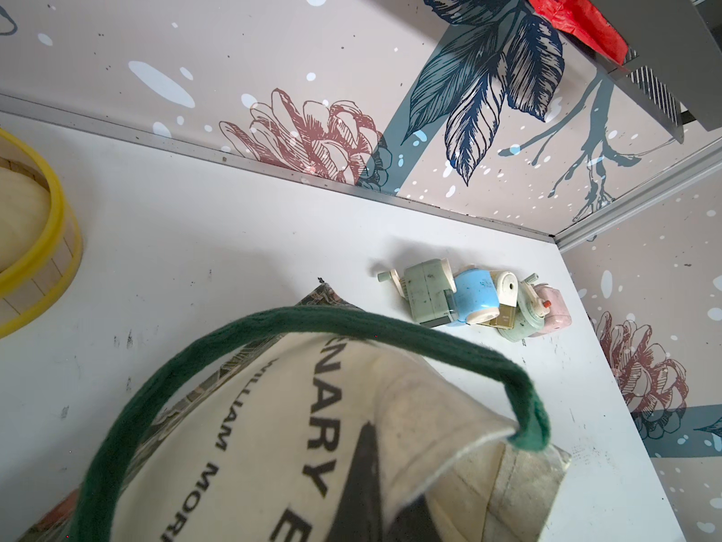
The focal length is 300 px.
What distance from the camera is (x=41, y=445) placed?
0.784 ft

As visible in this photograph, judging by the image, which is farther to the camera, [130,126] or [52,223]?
[130,126]

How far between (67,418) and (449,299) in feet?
1.261

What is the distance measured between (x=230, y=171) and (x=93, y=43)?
0.530ft

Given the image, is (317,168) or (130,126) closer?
(130,126)

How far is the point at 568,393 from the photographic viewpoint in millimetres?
555

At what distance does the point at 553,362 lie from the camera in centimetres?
57.4

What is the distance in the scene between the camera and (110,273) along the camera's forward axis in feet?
0.992

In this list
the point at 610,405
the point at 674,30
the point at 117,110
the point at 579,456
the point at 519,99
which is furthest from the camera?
the point at 610,405

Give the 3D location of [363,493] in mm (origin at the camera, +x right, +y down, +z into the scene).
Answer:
(1, 46, 68)

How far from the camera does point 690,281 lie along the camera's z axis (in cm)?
60.5

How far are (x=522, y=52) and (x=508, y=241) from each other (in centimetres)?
38.2

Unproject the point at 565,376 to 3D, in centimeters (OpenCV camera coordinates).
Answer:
(40.3, 19.2, 57.4)

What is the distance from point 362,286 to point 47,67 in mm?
403

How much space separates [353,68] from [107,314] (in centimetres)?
35.9

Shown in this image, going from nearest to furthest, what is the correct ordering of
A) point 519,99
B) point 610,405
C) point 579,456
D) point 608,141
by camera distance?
1. point 519,99
2. point 579,456
3. point 608,141
4. point 610,405

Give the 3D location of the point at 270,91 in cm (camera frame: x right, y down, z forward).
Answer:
(-11.1, -21.0, 38.3)

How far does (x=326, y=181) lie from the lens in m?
0.497

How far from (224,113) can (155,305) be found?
0.238m

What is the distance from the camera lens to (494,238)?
653 mm

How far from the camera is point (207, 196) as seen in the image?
0.381 metres

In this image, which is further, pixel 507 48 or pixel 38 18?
pixel 507 48

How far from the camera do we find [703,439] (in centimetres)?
57.6
